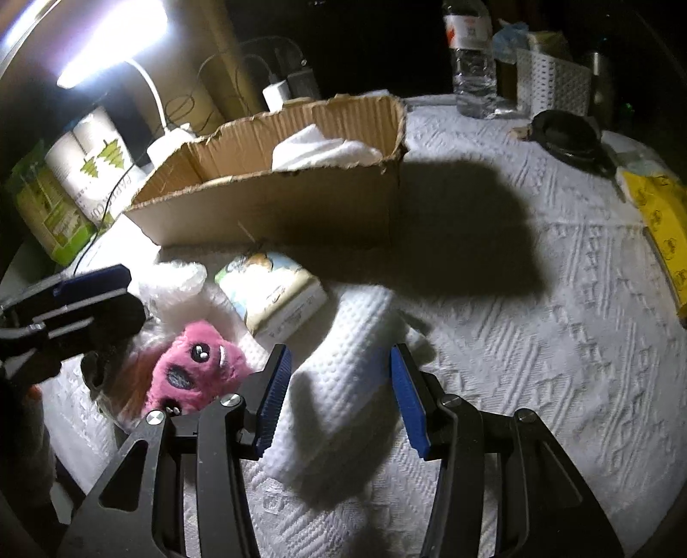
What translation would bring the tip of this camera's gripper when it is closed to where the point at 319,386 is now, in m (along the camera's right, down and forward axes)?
(-0.010, 0.011, -0.017)

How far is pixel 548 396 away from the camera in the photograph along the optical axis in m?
0.093

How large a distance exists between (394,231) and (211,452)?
16.8 cm

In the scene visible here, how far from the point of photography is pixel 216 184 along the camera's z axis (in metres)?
0.145

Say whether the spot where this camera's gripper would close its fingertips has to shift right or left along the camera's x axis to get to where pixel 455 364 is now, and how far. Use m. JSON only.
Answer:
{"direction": "right", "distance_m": 0.057}

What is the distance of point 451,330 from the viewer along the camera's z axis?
0.131 m

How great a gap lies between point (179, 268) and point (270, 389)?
118 millimetres

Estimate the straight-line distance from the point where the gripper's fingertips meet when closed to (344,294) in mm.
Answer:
33

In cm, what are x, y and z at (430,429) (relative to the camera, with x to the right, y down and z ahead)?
(2.7, 4.6, 6.8)

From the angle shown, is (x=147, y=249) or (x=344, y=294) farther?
(x=147, y=249)

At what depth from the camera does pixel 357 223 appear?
0.163 meters

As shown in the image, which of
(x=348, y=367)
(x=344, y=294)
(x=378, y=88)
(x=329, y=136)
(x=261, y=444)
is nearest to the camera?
(x=261, y=444)

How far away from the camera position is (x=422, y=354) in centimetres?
12.7

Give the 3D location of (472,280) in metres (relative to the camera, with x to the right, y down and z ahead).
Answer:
(0.080, 0.000, 0.145)

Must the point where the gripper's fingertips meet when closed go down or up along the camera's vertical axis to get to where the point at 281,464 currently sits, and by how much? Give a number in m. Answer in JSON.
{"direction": "down", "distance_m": 0.045}

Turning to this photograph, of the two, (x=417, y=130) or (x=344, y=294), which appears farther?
(x=417, y=130)

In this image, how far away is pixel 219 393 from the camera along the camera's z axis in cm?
12.0

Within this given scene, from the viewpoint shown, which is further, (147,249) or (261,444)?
(147,249)

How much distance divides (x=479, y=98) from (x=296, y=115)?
9.74 inches

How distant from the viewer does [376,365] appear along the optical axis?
0.390 ft

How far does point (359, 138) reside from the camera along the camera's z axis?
0.226 m

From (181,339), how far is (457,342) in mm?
151

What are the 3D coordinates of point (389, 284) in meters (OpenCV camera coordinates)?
(0.029, 0.003, 0.157)

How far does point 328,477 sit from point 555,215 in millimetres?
236

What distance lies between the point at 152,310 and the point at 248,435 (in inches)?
5.30

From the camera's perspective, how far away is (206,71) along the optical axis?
395 mm

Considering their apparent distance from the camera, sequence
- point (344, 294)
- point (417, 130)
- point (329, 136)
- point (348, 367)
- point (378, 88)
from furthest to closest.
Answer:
point (378, 88) > point (417, 130) > point (329, 136) > point (344, 294) > point (348, 367)
